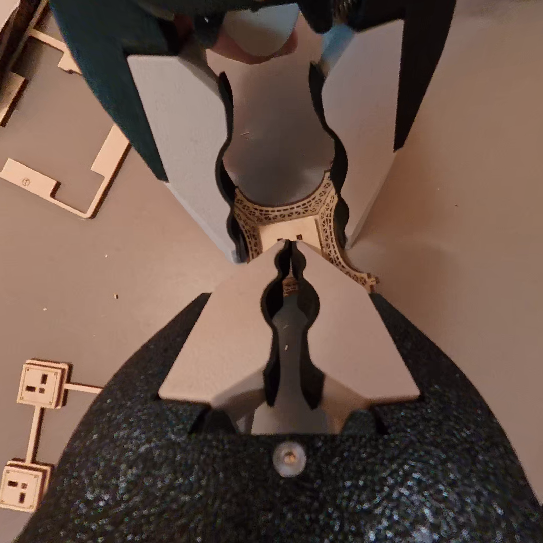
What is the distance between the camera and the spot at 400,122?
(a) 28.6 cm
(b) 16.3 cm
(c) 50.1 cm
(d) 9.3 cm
(d)
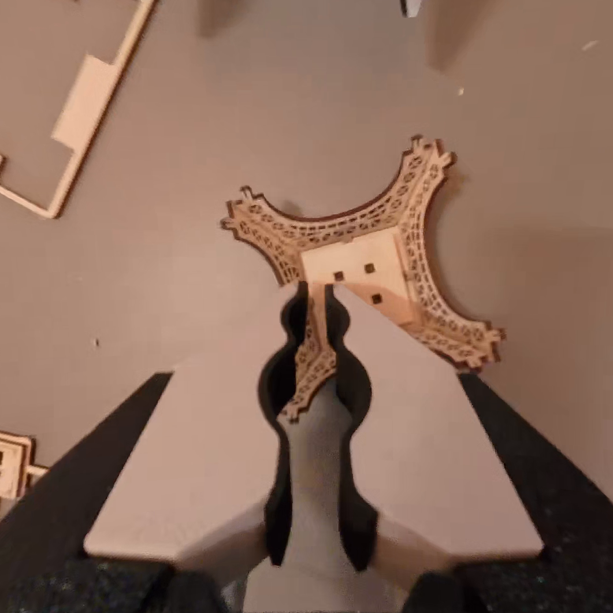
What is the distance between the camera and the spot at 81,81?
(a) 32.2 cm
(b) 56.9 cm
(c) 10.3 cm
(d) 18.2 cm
(d)
